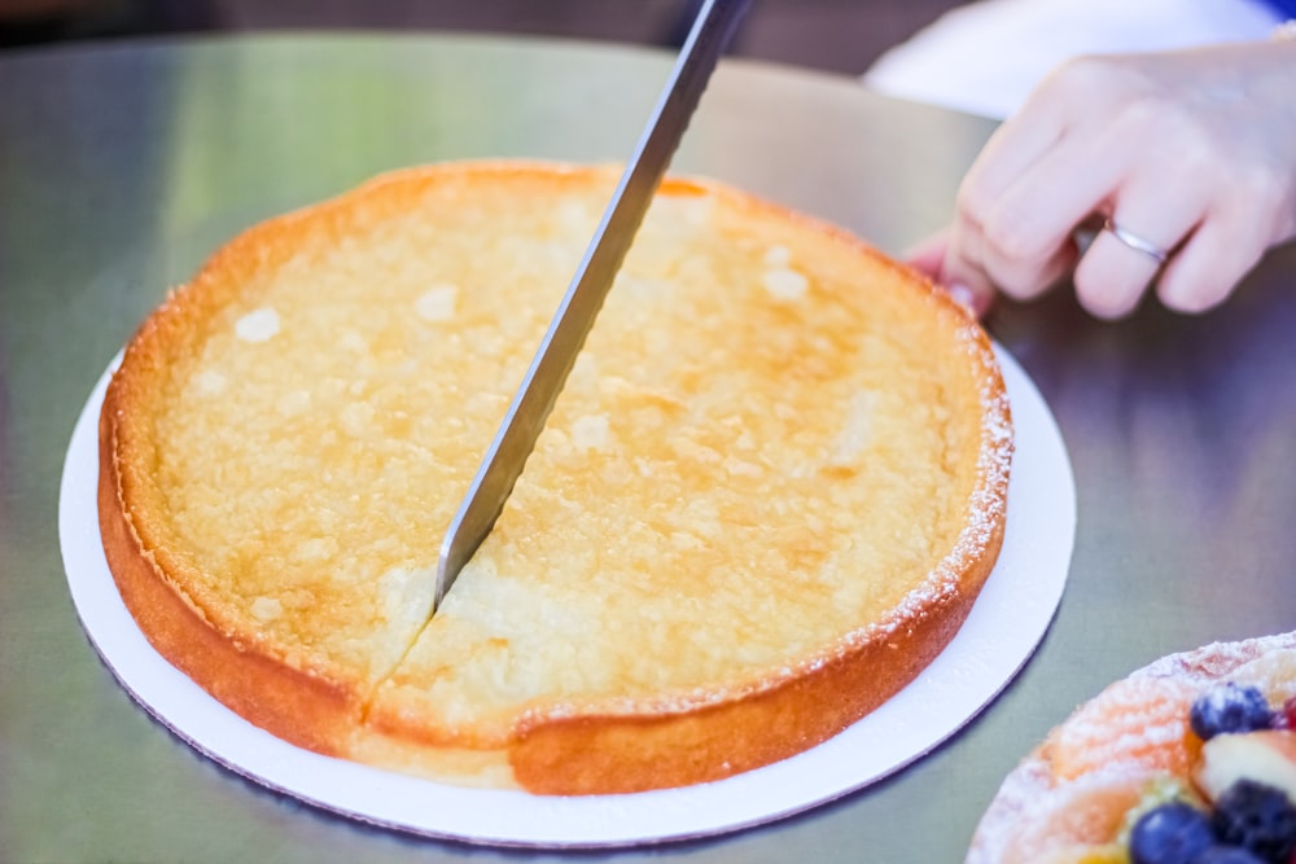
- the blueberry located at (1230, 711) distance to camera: 44.5 centimetres
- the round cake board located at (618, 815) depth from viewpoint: 46.2 centimetres
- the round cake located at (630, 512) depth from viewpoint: 51.9 centimetres
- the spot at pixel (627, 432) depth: 54.7 centimetres
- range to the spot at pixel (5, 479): 54.9 centimetres
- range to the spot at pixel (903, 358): 58.8 centimetres
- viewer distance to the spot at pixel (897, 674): 48.6 centimetres
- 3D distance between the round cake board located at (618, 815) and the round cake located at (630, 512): 8.6 centimetres
